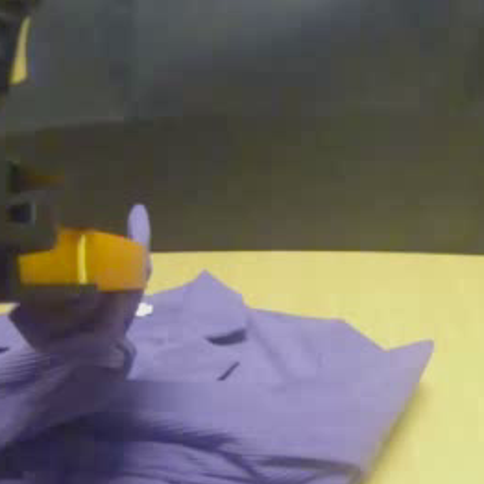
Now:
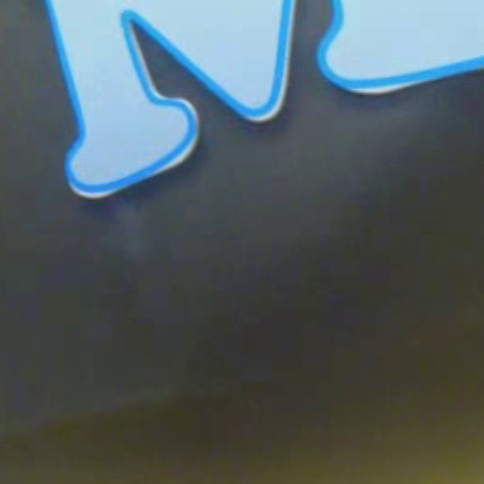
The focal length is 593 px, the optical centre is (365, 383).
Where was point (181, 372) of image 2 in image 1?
[136, 114]
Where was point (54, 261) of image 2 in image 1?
[75, 24]
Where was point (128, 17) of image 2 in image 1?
out of view
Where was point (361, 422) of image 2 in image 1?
[246, 171]
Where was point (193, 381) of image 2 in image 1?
[141, 122]
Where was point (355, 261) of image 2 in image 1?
[283, 63]
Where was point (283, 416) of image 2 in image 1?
[195, 157]
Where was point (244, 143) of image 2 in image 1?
out of view
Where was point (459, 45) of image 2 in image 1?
out of view
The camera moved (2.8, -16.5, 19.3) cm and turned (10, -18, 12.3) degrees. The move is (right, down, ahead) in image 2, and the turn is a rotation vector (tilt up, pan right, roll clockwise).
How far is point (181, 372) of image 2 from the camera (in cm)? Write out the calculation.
Match in image 1: (136, 114)
Lens distortion: too large to triangulate
Depth by eye ≈ 42.4 cm
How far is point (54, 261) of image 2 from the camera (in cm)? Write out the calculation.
Match in image 1: (75, 24)
Lens distortion: too large to triangulate
Depth by eye ≈ 39.8 cm
